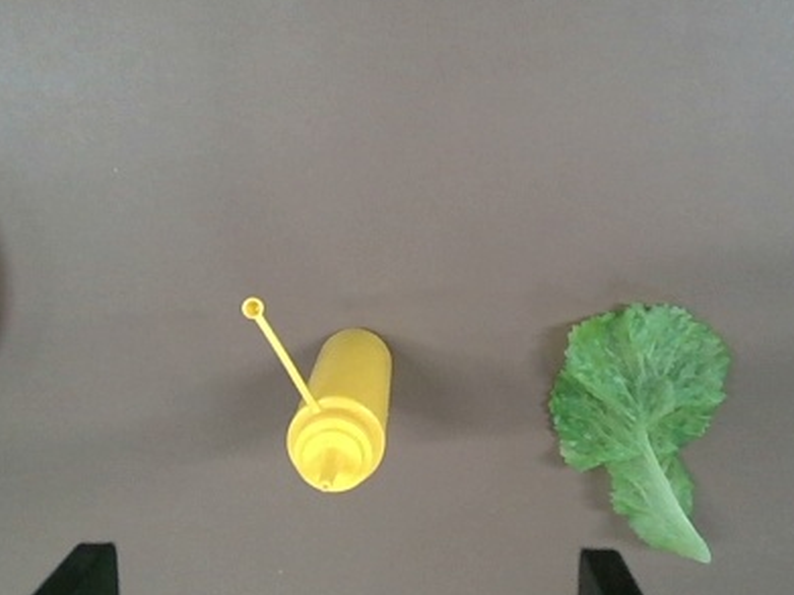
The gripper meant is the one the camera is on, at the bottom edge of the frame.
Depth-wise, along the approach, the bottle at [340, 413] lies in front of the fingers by 209 millimetres.
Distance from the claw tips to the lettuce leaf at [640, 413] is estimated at 369 millimetres.
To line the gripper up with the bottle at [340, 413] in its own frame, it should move 19 millimetres to the left and 27 millimetres down.
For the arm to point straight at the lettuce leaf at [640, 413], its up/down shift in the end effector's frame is 62 millimetres down.
